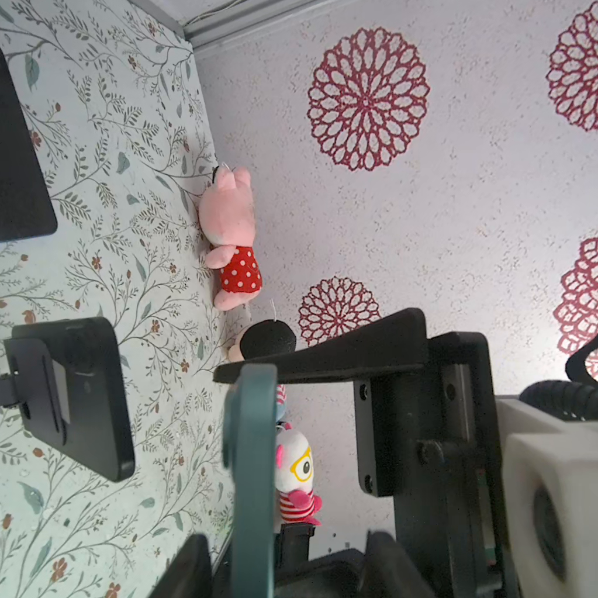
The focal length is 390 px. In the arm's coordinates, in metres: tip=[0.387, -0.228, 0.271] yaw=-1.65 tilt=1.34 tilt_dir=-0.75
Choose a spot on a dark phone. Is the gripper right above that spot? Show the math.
Dark phone: at (79, 341)
Spot straight below the gripper: (290, 556)
Gap right in the picture ≈ 0.023 m, after correcting for the viewing angle (in raw pixels, the point is left of the landing spot)
Gap up in the picture ≈ 0.075 m
Picture right, in the arm's axes = (cos(yaw), sin(yaw)) = (cos(-1.65), sin(-1.65)) = (-0.079, -0.997)
Picture up, in the arm's axes = (-sin(yaw), cos(yaw)) = (0.997, -0.079)
Move = gap right · picture right + gap up · picture up = 0.023 · (-0.079, -0.997) + 0.075 · (0.997, -0.079) = (0.073, -0.029) m
Target = tip + move = (0.387, -0.228) + (0.073, -0.029) = (0.460, -0.257) m
Distance to move = √(0.073² + (-0.029)²) = 0.079 m
Lined up (within 0.02 m)? 0.079 ≥ 0.02, so no
